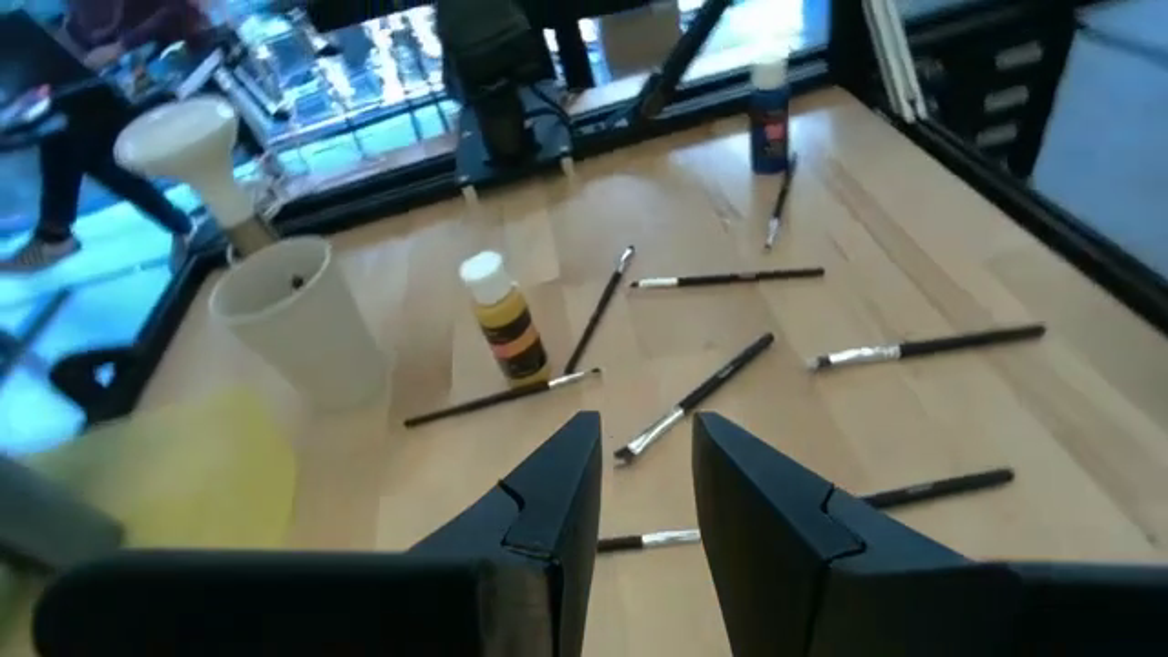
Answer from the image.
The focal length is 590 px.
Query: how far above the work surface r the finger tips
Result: approximately 21.0 cm
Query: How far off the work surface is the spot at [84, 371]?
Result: approximately 2.4 cm
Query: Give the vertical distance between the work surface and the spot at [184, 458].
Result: approximately 2.7 cm
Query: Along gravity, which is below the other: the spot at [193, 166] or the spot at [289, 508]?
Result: the spot at [289, 508]
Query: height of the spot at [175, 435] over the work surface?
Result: approximately 4.7 cm
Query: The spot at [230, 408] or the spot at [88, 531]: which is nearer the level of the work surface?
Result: the spot at [88, 531]
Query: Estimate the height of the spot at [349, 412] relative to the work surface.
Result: approximately 0.0 cm
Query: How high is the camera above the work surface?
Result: approximately 30.1 cm
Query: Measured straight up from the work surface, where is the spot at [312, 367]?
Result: approximately 5.2 cm
